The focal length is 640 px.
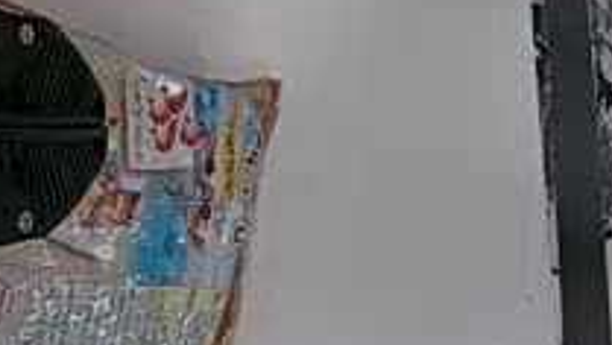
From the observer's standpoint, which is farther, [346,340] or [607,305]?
[607,305]

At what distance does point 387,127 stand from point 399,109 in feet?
0.058

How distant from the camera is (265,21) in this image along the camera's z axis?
0.359 meters

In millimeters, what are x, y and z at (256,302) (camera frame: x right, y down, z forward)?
(-26, 67, 337)

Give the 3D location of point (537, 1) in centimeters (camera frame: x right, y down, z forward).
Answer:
(77.6, -57.7, 209.9)

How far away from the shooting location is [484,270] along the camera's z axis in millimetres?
468

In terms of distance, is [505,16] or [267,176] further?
[505,16]

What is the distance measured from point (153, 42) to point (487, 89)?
0.284 m

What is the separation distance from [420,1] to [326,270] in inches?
8.25

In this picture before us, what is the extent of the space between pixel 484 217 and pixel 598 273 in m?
1.935

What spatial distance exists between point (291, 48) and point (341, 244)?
0.391 feet

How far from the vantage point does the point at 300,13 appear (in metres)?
0.377

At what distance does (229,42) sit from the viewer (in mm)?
342

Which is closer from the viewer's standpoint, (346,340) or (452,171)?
(346,340)

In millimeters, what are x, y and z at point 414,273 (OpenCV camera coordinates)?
(70, 65, 420)

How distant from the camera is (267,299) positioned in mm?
342

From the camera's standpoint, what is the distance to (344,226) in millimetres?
384

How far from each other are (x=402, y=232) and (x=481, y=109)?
134 mm

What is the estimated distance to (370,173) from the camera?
40.2 centimetres

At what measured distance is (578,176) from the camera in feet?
7.096

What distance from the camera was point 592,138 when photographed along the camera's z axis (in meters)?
2.256

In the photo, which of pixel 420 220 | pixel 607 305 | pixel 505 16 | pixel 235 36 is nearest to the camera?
pixel 235 36

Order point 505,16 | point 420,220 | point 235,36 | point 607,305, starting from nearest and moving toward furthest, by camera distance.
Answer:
point 235,36, point 420,220, point 505,16, point 607,305
